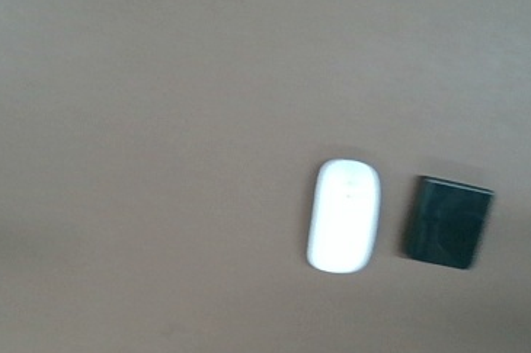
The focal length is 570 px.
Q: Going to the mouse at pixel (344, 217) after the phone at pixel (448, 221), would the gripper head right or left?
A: left
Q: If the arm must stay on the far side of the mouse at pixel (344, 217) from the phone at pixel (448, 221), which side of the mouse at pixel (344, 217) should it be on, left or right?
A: left
